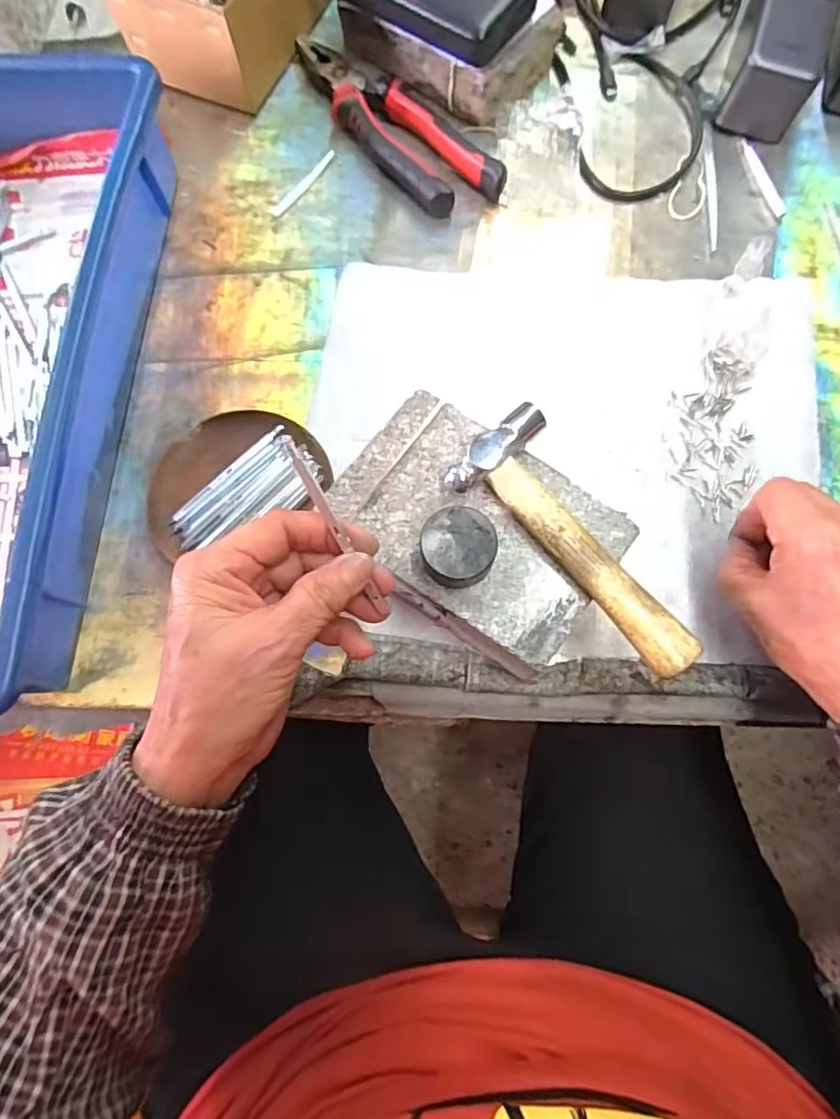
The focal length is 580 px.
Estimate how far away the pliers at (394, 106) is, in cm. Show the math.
Opposite edges: (295, 40), (499, 201)
Actual size parallel to the image plane ≈ 19.9 cm
Apparent size = √((499 - 295)² + (201 - 40)²) = 260 px
Depth = focal length · actual size / apparent size = 580 · 19.9 / 260 = 44.4 cm
